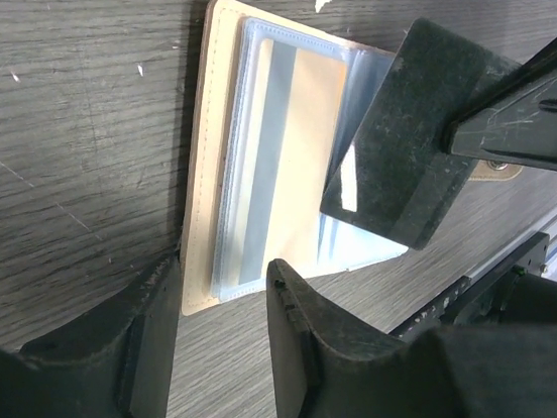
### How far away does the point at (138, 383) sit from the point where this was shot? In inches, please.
The depth is 3.1 in.

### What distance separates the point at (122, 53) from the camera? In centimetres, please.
The depth is 11.8 cm.

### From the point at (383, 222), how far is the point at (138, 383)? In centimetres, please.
Approximately 14.0 cm.

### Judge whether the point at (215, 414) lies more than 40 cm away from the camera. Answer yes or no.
no

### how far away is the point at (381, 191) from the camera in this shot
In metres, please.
Depth: 0.192 m.

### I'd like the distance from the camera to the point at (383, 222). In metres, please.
0.196 m.

